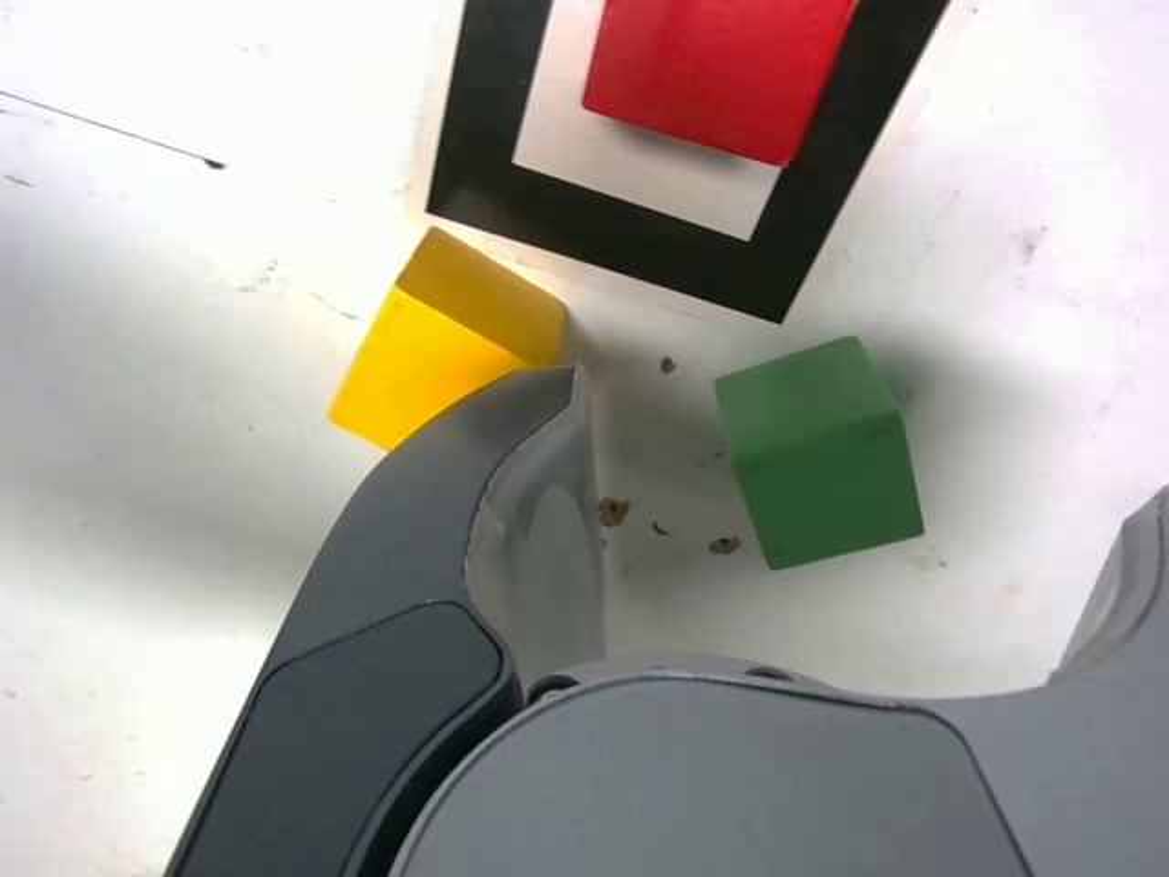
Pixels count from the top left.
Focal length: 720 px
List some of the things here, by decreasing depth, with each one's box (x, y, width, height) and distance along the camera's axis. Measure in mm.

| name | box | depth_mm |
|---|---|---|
| green cube | [716, 338, 208, 230] | 164 |
| yellow cube | [329, 228, 237, 221] | 153 |
| red cube | [583, 0, 274, 166] | 121 |

